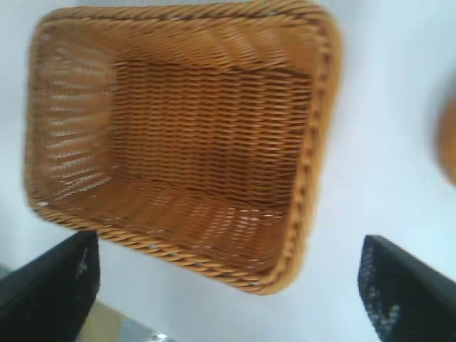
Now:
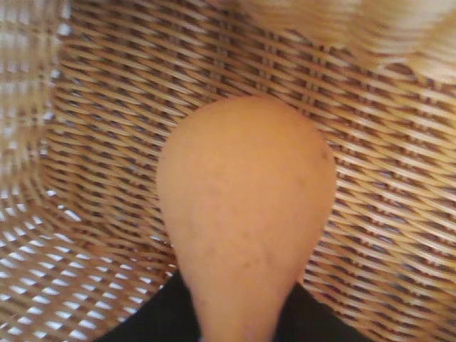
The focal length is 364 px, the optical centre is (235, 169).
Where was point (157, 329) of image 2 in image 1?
on the gripper
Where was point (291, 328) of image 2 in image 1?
on the gripper
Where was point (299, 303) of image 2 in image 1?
on the gripper
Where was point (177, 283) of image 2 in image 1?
on the gripper
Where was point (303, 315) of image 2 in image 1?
on the gripper
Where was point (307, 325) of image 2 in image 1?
on the gripper
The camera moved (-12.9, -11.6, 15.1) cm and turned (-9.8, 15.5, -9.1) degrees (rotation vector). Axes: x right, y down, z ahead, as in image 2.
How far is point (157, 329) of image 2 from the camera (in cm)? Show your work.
Match in image 1: it moves with the camera, so can't triangulate
Depth ≈ 6.7 cm
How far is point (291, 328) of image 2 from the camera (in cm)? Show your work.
Match in image 1: it moves with the camera, so can't triangulate
Depth ≈ 6.9 cm
